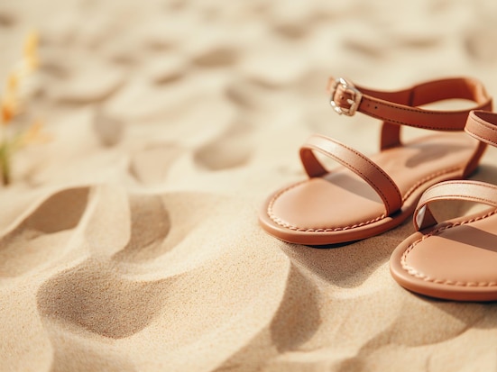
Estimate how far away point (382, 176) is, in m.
0.711
